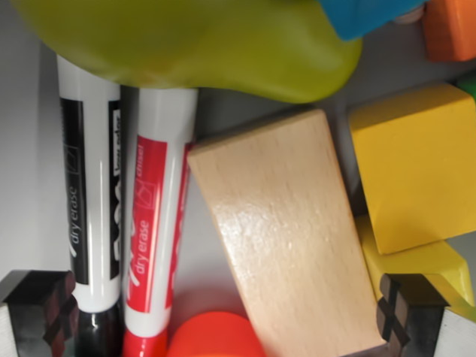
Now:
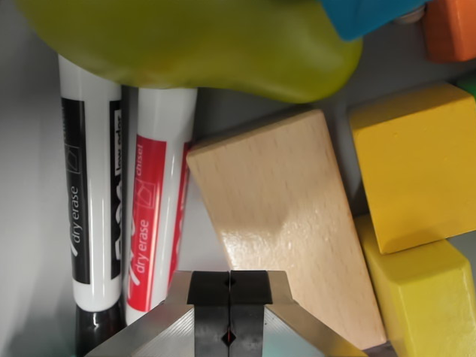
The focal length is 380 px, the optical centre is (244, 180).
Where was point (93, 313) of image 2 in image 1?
[92, 314]
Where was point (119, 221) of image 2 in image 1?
[117, 221]
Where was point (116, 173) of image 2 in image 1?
[115, 174]
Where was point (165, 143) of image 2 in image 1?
[165, 143]
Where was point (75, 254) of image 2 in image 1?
[74, 255]
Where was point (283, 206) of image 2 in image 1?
[284, 206]
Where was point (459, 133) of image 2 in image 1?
[459, 133]
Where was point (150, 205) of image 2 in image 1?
[150, 206]
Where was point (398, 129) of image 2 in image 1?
[399, 129]
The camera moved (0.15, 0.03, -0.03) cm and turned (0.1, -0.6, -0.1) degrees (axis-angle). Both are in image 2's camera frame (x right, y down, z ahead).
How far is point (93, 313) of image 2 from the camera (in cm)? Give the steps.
Same point in image 1: (92, 314)
Lens distortion: small
Without the rotation = (92, 314) rotated by (-0.1, 0.6, 0.1) degrees = (96, 314)
Parallax in x = 96 - 93 = 3 px, too small to triangulate
Depth by eye ≈ 14.2 cm
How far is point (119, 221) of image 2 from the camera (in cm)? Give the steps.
Same point in image 1: (117, 221)
Lens distortion: small
Without the rotation = (117, 221) rotated by (-0.1, 0.6, 0.1) degrees = (121, 221)
Parallax in x = 121 - 119 = 2 px, too small to triangulate
Depth by eye ≈ 13.7 cm
